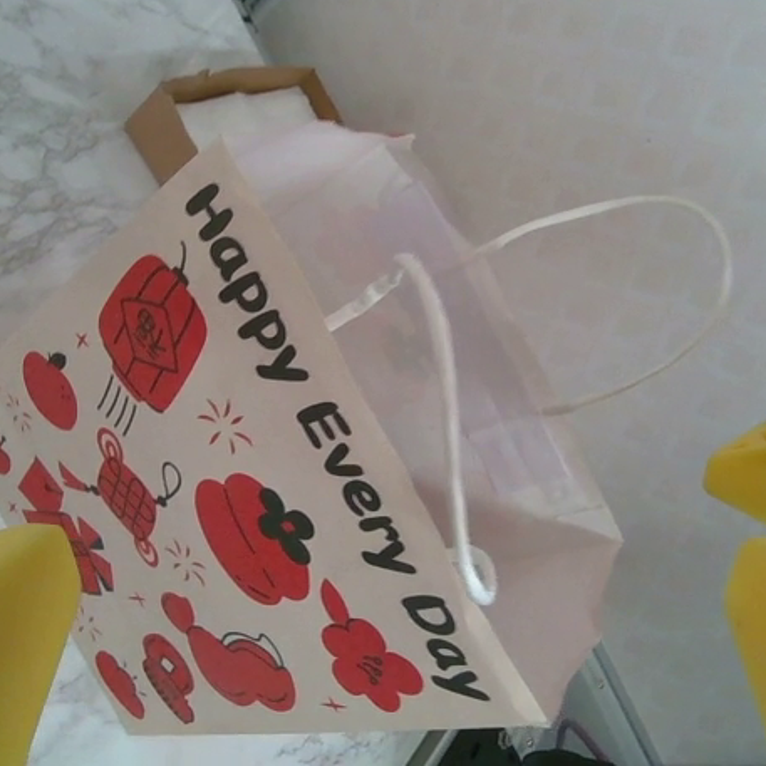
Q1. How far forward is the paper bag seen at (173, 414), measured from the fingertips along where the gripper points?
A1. 132 millimeters

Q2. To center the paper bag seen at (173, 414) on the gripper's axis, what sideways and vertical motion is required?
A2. 86 millimeters to the left, 64 millimeters down

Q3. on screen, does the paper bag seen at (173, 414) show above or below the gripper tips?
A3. above

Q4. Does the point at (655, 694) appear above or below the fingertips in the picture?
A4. below

